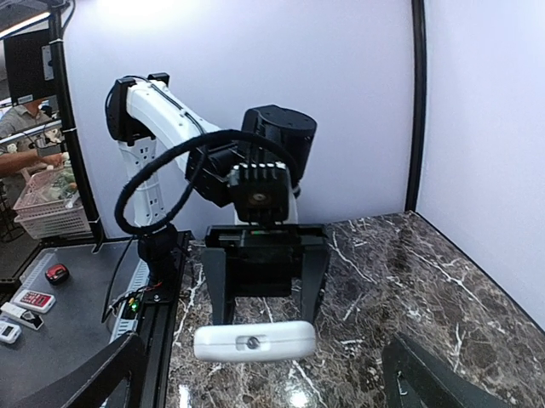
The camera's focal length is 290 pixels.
<question>how far point (100, 52) from point (275, 344)
Report lengths in inches. Tell me briefly.</question>
<answer>The distance is about 31.5 inches.</answer>
<question>Length of the straight line joining point (513, 142) and point (159, 19) in inches? Tell me briefly.</question>
<answer>Roughly 34.6 inches in a straight line.</answer>
<question>What is the distance between the camera and point (100, 52) in inches? Tell me briefly.</question>
<answer>Approximately 23.9 inches.</answer>
<question>Compare the depth of point (275, 344) and point (272, 216). Which is farther? Tell me briefly.</question>
<answer>Point (272, 216), I'd say.</answer>
<question>Estimate the camera's range to point (490, 109). Report lengths in inches. Tell me briefly.</question>
<answer>The camera is 20.2 inches from point (490, 109).</answer>
<question>what's the gap in depth from point (513, 142) to point (159, 19)
Report lengths in inches. Tell me briefly.</question>
<answer>Around 5.4 inches, I think.</answer>
<question>Tell me the distance from the viewpoint to point (73, 381). Report lengths in inches. Tell me briefly.</question>
<answer>Somewhere near 2.2 inches.</answer>
<question>How far does point (490, 109) sit from point (272, 216) in inches? Tell me briefly.</question>
<answer>About 25.4 inches.</answer>
